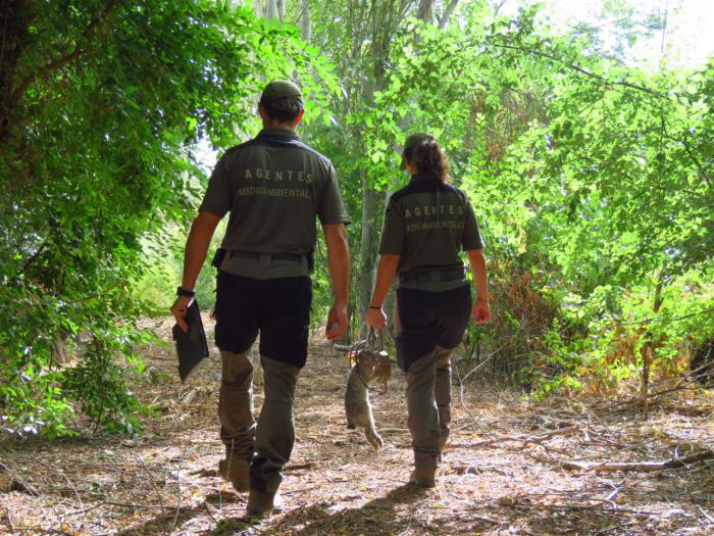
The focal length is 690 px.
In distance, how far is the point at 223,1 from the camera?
14.7 ft

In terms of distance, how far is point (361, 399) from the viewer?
14.1 ft

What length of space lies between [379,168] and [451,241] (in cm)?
470

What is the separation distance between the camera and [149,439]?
216 inches

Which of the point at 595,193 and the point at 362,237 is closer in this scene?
the point at 595,193

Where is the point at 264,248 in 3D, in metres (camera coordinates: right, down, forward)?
(-0.44, -0.09, 3.32)

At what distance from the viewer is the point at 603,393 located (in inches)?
270

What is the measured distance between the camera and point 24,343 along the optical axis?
12.4 ft

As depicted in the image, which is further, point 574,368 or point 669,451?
point 574,368

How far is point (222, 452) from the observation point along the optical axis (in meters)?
5.05

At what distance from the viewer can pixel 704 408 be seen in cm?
582

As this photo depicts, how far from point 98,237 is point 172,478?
165cm

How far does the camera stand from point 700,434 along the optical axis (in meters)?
5.09

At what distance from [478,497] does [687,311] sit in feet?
8.26

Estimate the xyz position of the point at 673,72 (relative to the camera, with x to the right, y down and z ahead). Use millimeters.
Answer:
(1995, -1227, 4352)

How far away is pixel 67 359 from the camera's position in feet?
26.8

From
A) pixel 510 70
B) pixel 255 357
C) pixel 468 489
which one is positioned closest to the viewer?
pixel 468 489

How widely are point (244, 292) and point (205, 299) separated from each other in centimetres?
1789

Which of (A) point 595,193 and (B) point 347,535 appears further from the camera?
(A) point 595,193

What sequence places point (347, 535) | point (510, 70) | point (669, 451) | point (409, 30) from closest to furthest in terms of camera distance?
point (347, 535) → point (669, 451) → point (510, 70) → point (409, 30)

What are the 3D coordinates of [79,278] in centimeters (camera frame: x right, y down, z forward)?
(-190, 7, 473)

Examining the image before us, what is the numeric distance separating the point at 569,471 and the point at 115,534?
2.70 metres

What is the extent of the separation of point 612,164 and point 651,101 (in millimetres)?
459
